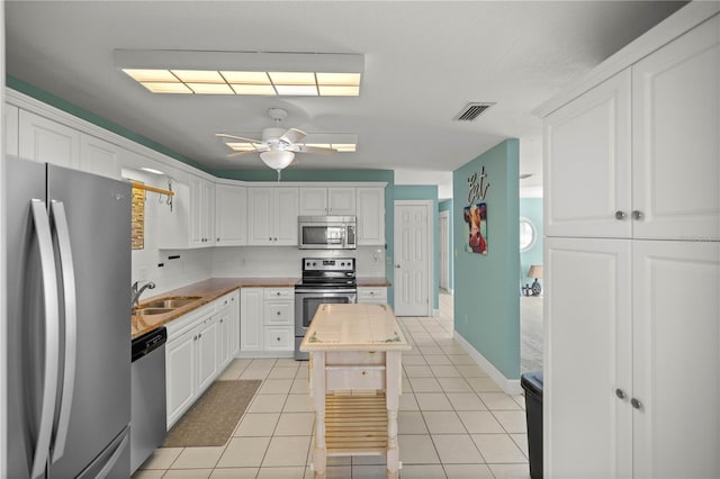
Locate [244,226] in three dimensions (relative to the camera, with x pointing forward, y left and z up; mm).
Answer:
(4797, 1532, 172)

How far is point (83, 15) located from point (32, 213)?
0.97 m

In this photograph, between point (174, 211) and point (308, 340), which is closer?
point (308, 340)

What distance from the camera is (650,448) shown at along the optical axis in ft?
4.06

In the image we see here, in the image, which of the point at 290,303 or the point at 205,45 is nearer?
the point at 205,45

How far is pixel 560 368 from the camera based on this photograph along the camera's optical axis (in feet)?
5.59

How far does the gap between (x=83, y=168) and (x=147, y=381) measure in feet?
4.63

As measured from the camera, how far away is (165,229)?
370 centimetres

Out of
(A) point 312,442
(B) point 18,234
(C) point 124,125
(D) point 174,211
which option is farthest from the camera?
(D) point 174,211

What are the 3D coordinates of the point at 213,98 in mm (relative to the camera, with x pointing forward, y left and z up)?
(2506, 1019, 980)

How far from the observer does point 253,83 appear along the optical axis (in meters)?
2.13

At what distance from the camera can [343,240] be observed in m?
4.75

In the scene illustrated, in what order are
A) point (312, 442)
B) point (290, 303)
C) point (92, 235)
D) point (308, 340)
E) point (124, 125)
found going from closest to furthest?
point (92, 235) < point (308, 340) < point (312, 442) < point (124, 125) < point (290, 303)

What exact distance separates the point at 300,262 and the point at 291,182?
3.75 feet

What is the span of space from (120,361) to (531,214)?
9300 millimetres

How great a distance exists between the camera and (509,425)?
2.90 meters

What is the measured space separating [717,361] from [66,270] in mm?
2089

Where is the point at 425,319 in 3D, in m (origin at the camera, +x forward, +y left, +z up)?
(6.48, -1.18, -1.44)

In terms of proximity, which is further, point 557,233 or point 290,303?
point 290,303

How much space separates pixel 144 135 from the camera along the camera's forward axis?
345cm

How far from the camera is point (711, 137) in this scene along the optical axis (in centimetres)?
104

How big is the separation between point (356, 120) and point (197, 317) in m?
2.19

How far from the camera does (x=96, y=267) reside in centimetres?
158
